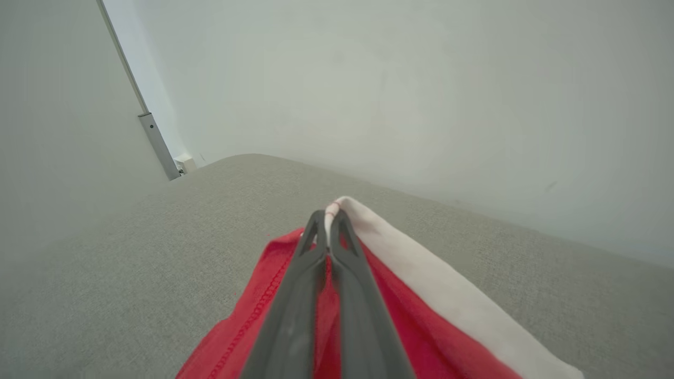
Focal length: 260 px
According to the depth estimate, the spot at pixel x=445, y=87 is 39.0 cm from the camera.
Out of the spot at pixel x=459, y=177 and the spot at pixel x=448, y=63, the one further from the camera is the spot at pixel x=459, y=177.
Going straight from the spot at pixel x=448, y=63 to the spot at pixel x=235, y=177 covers 37.3 cm.
